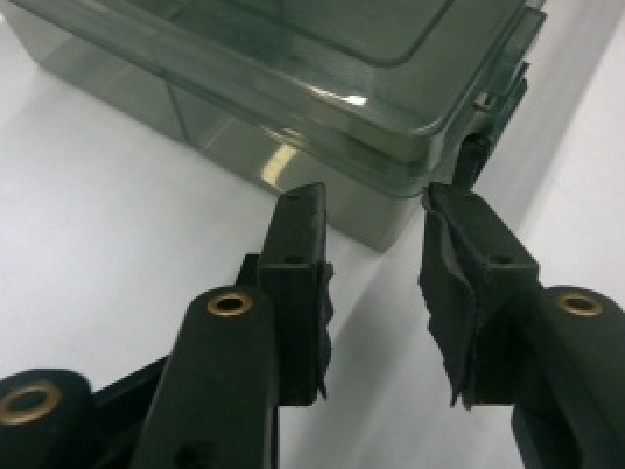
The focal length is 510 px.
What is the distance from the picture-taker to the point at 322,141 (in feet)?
0.331

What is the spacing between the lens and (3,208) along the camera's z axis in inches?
5.55

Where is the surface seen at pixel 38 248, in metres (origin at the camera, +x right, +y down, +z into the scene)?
(-0.071, 0.004, 0.135)

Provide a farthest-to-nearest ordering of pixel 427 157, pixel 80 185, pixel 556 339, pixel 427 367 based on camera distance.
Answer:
pixel 80 185
pixel 427 367
pixel 427 157
pixel 556 339

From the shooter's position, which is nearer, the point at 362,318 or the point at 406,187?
the point at 406,187

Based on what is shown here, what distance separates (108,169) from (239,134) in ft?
0.154

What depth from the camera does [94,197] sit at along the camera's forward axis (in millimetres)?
142

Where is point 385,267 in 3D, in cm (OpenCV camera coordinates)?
(1.9, 0.9, 13.1)

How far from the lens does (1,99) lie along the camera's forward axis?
0.160 metres

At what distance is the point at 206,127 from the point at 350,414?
0.078 meters

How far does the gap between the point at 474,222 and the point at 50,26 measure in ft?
0.390

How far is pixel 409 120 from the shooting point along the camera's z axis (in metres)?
0.093

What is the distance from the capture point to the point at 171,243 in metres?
0.135

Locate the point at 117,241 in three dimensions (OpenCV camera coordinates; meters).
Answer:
(-0.051, 0.002, 0.136)

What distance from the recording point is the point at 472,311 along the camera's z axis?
0.255 feet

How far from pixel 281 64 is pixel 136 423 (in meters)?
0.070

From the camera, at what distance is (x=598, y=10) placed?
0.591 ft

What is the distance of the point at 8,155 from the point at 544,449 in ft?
0.503

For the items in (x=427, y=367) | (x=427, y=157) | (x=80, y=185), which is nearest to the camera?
(x=427, y=157)

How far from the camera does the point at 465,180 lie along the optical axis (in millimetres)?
122

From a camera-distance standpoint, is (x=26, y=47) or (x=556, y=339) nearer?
(x=556, y=339)

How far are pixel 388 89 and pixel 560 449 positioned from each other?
0.222ft

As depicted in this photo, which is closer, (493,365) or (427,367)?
(493,365)
